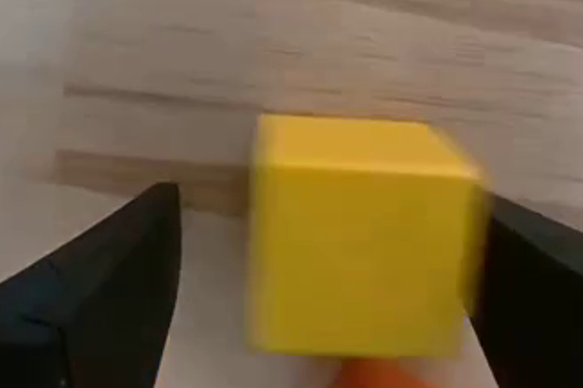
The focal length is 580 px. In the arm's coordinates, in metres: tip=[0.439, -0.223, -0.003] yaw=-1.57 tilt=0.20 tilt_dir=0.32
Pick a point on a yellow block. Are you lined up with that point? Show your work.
Yellow block: pixel (369, 210)
Going straight down, the gripper lands at: (323, 206)
Error right in the image ≈ 0.006 m
Error up in the image ≈ 0.008 m
Image right, in the arm's axes = (cos(yaw), sin(yaw)) = (cos(-1.57), sin(-1.57)) = (0.001, -1.000)
Image up, in the arm's axes = (-sin(yaw), cos(yaw)) = (1.000, 0.001)
Move = error right · image right + error up · image up = 0.006 · (0.001, -1.000) + 0.008 · (1.000, 0.001) = (0.008, -0.006) m
Goal = tip + move = (0.439, -0.223) + (0.008, -0.006) = (0.447, -0.229) m
Length of the move = √(0.008² + (-0.006)²) = 0.010 m
Lined up (within 0.02 m)? 0.010 < 0.02, so yes
